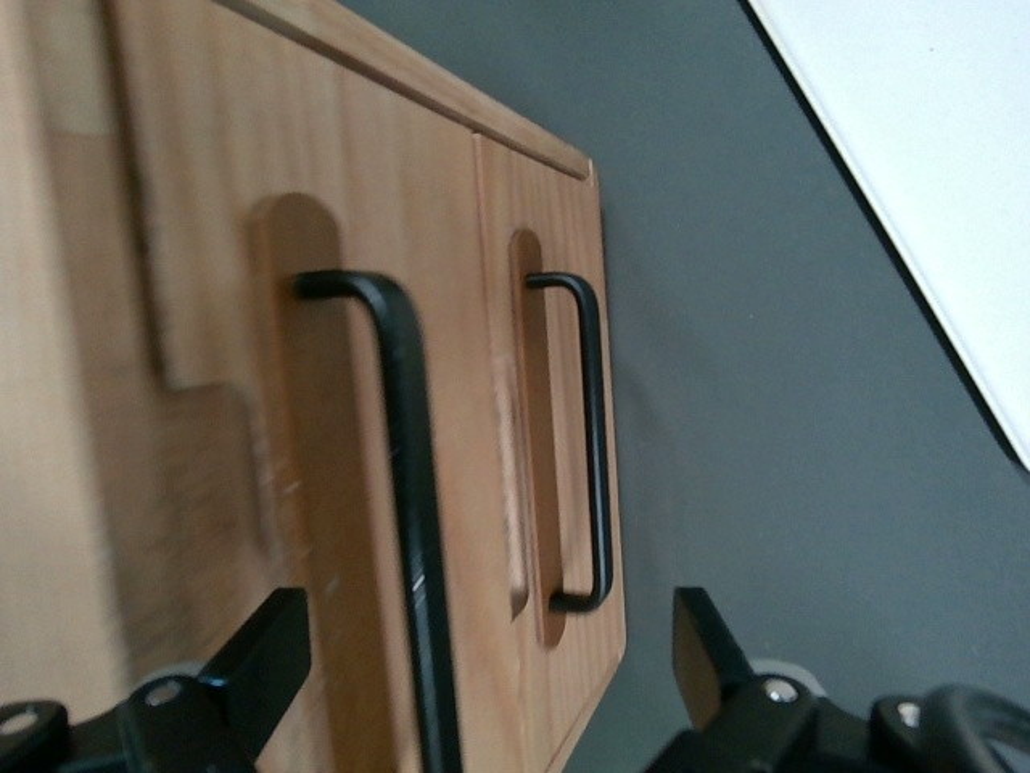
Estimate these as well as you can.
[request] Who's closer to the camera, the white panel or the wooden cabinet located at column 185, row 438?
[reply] It's the wooden cabinet.
